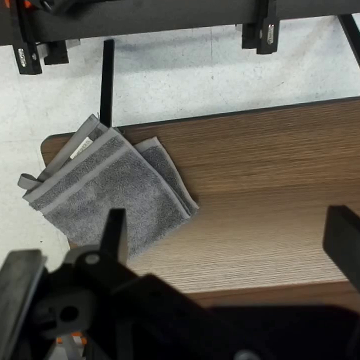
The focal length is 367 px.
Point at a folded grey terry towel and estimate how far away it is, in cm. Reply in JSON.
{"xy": [118, 193], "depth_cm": 48.7}
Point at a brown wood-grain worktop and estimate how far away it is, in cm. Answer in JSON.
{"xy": [285, 184], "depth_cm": 49.1}
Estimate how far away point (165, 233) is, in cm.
50.1
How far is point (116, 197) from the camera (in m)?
0.49
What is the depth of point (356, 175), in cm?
48.0
